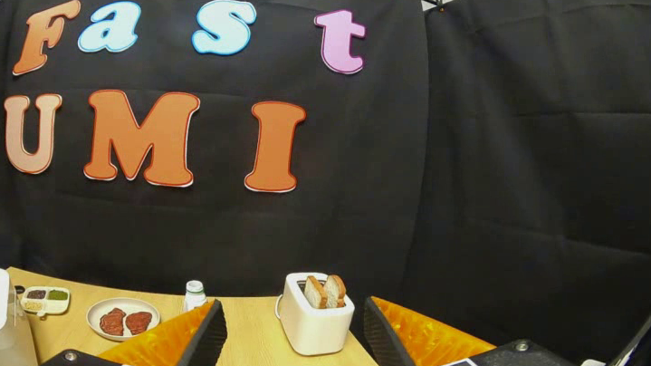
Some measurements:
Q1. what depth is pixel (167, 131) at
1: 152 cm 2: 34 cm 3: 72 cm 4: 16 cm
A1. 3

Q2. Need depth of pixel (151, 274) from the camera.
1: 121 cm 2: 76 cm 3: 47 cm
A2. 2

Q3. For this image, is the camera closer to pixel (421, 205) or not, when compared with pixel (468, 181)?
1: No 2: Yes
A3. 1

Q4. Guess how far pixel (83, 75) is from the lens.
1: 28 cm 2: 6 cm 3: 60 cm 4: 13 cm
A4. 3

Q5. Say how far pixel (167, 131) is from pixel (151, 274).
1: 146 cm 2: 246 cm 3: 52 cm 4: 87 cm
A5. 3

